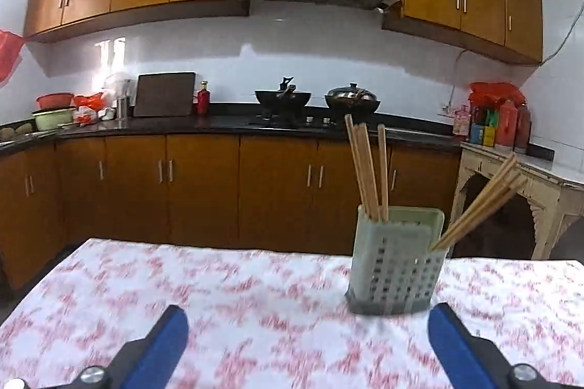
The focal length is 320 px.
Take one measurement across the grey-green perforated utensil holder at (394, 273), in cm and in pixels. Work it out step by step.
Physical size: about 15.6 cm
Edges: (394, 314), (400, 206)
Size in pixels = sqrt((400 - 394)^2 + (314 - 206)^2) = 108 px
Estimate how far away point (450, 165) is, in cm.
159.9
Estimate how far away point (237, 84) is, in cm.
187.6
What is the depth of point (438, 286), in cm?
52.2
